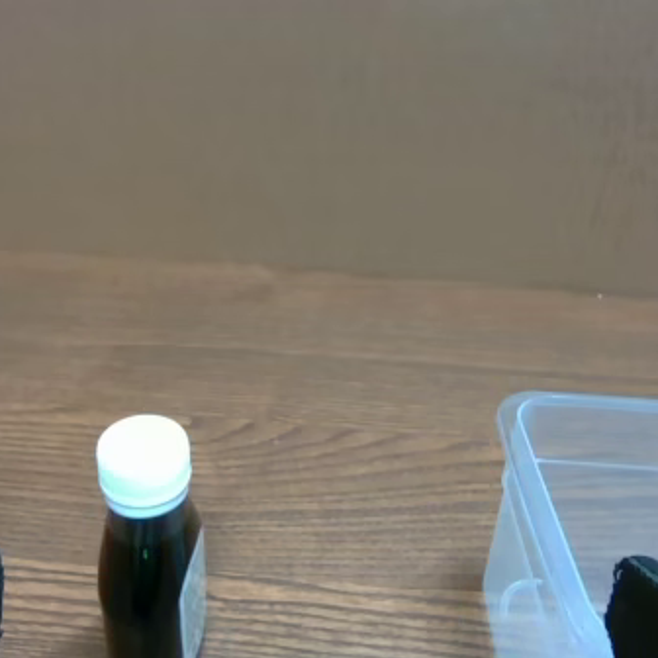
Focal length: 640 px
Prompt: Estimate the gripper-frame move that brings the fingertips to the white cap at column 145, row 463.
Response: Left: 4.9 centimetres, then down: 4.7 centimetres, then forward: 9.4 centimetres

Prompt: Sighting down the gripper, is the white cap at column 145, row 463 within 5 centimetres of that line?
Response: No

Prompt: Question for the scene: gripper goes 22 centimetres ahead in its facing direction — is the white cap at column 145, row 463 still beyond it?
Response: No

